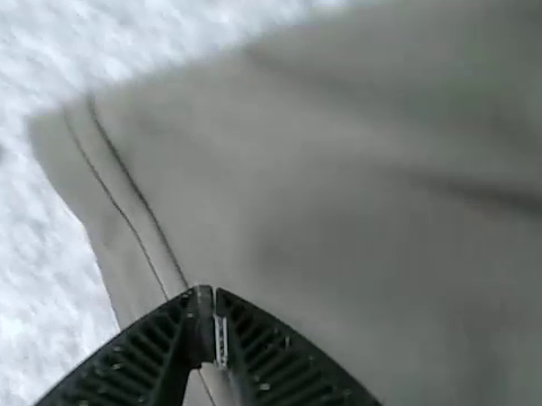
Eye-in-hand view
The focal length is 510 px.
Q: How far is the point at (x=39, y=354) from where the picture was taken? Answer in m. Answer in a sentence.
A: Seen from the camera, the point at (x=39, y=354) lies at a depth of 0.151 metres.
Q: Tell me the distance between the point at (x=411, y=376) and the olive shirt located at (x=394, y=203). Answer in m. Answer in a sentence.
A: In the real scene, the point at (x=411, y=376) and the olive shirt located at (x=394, y=203) are separated by 0.045 metres, point to point.
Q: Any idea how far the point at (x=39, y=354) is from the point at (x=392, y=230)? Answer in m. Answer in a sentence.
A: distance from the point at (x=39, y=354) to the point at (x=392, y=230) is roughly 0.110 metres
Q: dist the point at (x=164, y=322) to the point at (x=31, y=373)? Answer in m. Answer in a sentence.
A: In the real scene, the point at (x=164, y=322) and the point at (x=31, y=373) are separated by 0.069 metres, point to point.
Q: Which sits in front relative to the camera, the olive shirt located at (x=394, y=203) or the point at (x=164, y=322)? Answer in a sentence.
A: Of the olive shirt located at (x=394, y=203) and the point at (x=164, y=322), the camera is closer to the point at (x=164, y=322).
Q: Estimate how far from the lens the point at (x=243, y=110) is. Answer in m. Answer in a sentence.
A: The point at (x=243, y=110) is at a depth of 0.135 metres.
